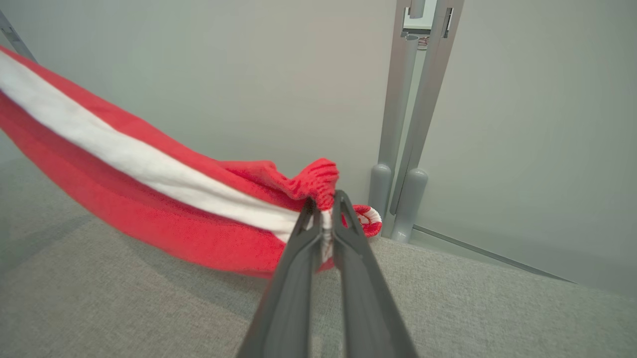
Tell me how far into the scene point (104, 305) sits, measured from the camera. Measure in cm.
17.6cm
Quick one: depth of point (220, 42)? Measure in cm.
44.8cm
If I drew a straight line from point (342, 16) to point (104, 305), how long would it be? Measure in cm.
42.6cm
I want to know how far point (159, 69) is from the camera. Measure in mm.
541mm
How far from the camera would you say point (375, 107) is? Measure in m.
0.434m
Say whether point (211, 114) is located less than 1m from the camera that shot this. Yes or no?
Yes
